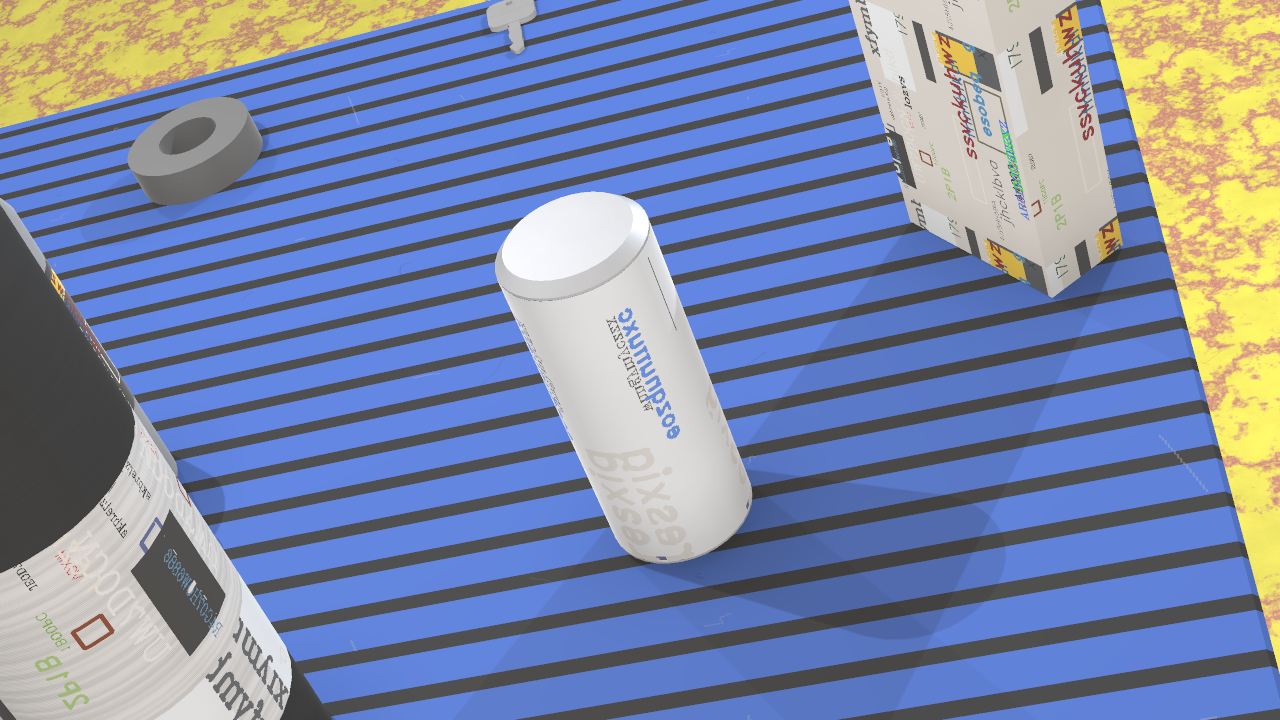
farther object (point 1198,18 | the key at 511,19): Point 1198,18
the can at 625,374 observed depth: 63.9cm
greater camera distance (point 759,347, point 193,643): Point 759,347
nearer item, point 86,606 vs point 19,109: Point 86,606
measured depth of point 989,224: 75.0cm
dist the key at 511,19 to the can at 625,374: 44.1cm
